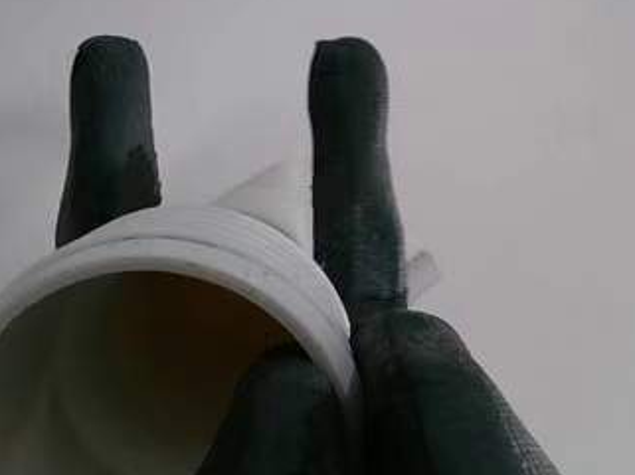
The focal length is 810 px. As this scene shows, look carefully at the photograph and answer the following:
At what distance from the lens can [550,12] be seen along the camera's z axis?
838 millimetres

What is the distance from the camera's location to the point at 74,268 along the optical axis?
0.078 metres

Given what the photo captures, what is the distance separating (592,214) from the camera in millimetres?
825

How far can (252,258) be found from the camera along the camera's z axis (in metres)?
0.083

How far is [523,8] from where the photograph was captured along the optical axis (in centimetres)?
83.3

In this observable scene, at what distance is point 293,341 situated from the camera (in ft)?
0.279

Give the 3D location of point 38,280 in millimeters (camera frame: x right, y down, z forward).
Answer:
(-28, 4, 78)

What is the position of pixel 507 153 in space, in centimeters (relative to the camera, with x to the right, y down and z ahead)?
(19.0, -8.4, 81.5)

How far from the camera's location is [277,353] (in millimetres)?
83

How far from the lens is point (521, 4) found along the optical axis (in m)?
0.833

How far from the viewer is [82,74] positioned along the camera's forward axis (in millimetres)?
175

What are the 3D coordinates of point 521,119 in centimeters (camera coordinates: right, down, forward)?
(20.5, -11.9, 82.2)
